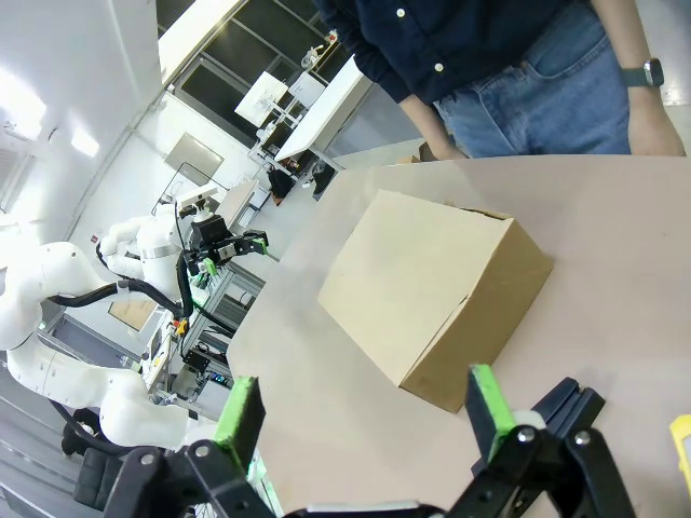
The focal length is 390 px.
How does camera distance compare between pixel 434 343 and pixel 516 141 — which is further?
pixel 516 141

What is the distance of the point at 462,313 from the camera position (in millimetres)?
330

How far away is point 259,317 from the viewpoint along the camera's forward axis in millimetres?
954

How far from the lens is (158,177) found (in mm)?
5240

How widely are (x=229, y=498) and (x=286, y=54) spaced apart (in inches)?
259.28

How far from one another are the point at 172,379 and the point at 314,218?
180.4 cm

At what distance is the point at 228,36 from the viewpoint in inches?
205.28

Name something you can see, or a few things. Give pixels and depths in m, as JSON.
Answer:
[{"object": "box", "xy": [432, 281], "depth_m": 0.372}]

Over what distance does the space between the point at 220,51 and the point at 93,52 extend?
331.0cm

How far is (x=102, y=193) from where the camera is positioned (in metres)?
4.883

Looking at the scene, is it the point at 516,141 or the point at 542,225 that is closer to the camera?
the point at 542,225

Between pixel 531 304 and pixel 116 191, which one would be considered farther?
pixel 116 191

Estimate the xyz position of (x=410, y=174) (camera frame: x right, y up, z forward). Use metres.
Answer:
(0.125, 0.177, 0.718)

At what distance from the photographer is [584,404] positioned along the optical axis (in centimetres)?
23.6

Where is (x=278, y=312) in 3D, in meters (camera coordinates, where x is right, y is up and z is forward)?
(-0.152, -0.102, 0.873)

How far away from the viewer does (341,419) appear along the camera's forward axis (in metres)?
0.502

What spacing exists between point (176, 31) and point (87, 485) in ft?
19.074

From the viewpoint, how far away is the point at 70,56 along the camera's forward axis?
6.829ft
